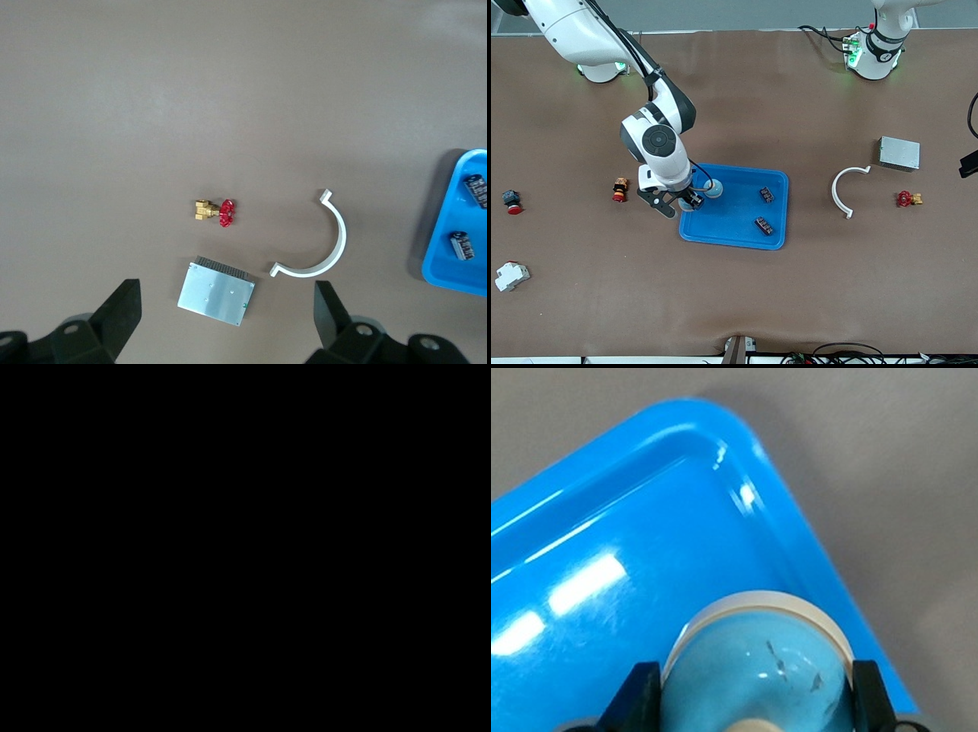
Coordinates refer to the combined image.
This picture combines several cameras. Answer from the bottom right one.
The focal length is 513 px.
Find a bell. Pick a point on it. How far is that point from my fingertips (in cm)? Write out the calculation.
Where the fingertips would meet: at (754, 683), depth ≈ 16.4 cm
Bell: at (749, 698), depth ≈ 12.6 cm
Ahead = object depth - fingertip depth = 12.6 - 16.4 = -3.8 cm
Right of the fingertips ≈ 0.1 cm
Down from the fingertips ≈ -1.0 cm
Straight-line distance = sqrt(ahead^2 + right^2 + down^2) = sqrt((-3.8)^2 + 0.1^2 + (-1.0)^2) = 3.9 cm
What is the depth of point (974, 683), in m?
0.25
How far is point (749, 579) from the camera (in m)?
0.25
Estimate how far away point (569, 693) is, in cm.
25.4
